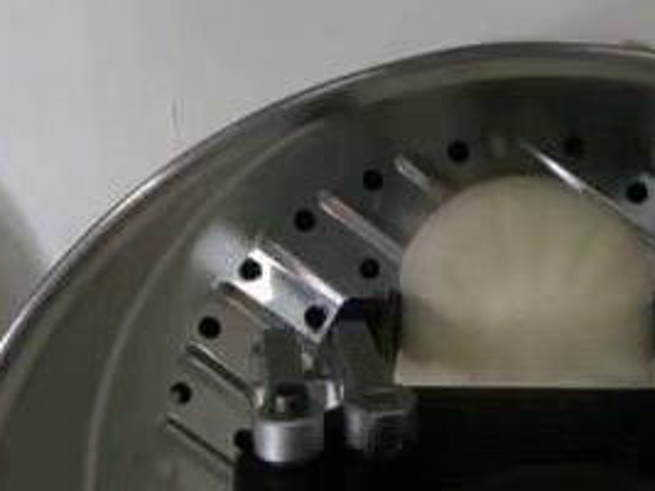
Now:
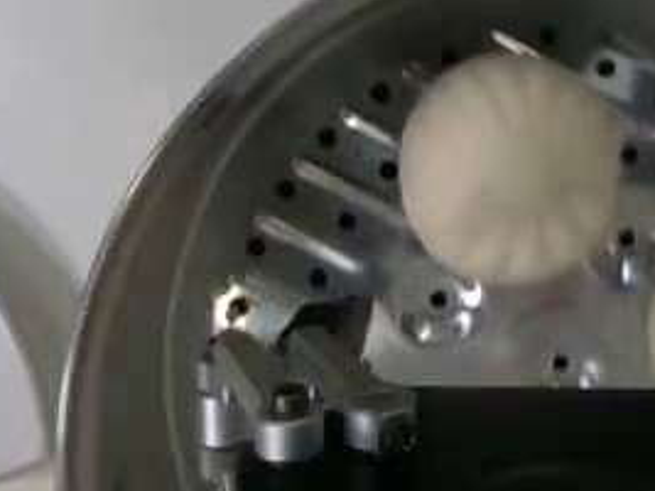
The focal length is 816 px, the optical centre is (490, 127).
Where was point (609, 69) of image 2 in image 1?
[641, 195]
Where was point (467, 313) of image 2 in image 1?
hidden
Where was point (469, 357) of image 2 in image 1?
hidden
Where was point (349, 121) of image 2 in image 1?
[331, 207]
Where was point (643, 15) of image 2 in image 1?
out of view
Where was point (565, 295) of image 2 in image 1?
hidden
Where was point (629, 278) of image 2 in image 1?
hidden
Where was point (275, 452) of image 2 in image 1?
on the gripper
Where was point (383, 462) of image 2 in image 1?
on the gripper
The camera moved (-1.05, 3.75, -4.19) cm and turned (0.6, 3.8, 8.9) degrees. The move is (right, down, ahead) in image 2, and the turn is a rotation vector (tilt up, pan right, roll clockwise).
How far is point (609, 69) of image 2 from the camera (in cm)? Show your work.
Match in image 1: (641, 195)
Lens distortion: small
Without the rotation = (641, 195) rotated by (-0.6, -3.8, -8.9) degrees = (595, 183)
Disparity in y = 183 - 69 = 114 px
Pixels from centre = 183 - 127 = 56 px
Depth = (focal length * move down - pixels from centre * move ahead) / disparity = (816 * 3.75 - 56 * (-4.19)) / 114 = (3060 - (-234.64)) / 114 = 3294.64 / 114 = 28.9 cm
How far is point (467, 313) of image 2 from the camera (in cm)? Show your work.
Match in image 1: hidden, so can't triangulate
Depth by eye ~ 29.5 cm
